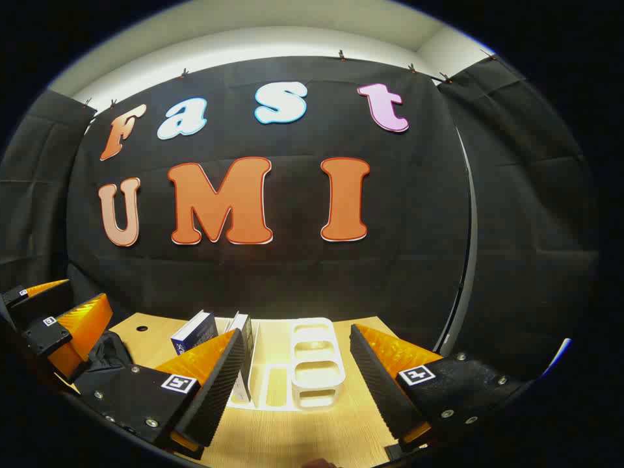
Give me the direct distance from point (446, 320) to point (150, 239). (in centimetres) That's roughly 136.6cm.
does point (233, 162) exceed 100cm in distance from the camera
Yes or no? no
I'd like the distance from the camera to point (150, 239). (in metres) Somewhere near 0.636m.
